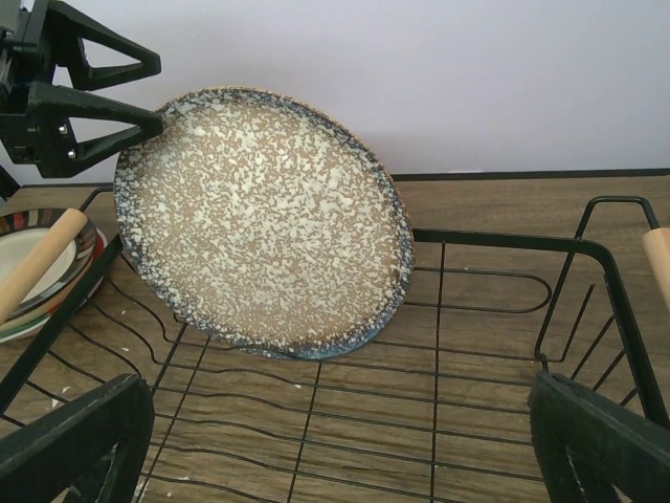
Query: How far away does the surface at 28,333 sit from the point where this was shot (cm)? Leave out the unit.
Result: 49.7
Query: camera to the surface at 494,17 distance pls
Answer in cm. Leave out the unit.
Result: 45.6
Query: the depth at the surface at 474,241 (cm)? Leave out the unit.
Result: 32.9
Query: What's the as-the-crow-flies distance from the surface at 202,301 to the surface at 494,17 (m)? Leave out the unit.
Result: 0.450
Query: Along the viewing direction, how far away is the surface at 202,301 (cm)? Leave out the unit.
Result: 42.5
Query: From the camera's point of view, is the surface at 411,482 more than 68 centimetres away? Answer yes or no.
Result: No
